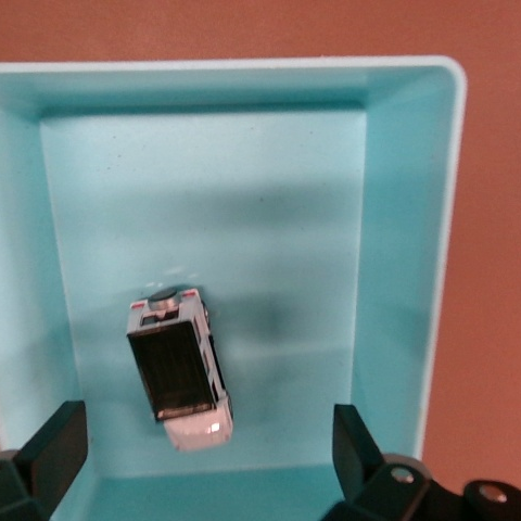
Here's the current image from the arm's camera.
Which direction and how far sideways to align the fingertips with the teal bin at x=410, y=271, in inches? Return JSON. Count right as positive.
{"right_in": 4.3}

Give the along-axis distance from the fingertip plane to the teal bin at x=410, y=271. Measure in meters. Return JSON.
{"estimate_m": 0.082}

